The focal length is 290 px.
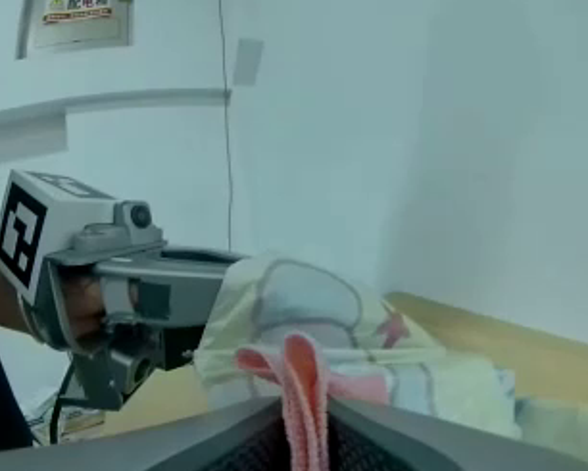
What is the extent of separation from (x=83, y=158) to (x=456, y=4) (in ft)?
4.079

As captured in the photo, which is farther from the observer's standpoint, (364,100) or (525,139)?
(364,100)

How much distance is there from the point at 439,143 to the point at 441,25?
0.226 m

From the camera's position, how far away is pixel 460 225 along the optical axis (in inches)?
19.56

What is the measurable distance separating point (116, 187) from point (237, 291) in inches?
44.81

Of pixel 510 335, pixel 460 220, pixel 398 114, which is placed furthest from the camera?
pixel 398 114

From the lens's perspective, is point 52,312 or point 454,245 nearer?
point 52,312

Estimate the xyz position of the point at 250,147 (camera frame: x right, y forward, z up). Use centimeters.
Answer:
(-18.9, 123.9, 38.7)

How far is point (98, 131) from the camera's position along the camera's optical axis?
99.3 centimetres

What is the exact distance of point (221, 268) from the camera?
6.04 inches

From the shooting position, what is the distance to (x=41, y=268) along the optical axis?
5.28 inches

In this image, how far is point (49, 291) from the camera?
0.443ft

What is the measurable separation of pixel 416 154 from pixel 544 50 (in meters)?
0.302

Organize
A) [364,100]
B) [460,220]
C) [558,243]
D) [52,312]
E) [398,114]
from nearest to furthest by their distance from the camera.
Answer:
[52,312] < [558,243] < [460,220] < [398,114] < [364,100]

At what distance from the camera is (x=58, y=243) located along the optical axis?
14.3cm

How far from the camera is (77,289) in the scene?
0.482 feet

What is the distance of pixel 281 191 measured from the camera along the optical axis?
1076mm

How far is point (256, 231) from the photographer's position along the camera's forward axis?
52.21 inches

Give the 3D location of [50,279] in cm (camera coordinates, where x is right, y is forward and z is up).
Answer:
(-13.6, 13.4, -2.3)

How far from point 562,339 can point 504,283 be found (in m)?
0.134

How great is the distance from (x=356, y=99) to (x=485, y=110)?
0.338 metres

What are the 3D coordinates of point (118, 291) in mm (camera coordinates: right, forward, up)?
(-100, 149, -30)

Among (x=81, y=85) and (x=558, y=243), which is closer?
(x=558, y=243)
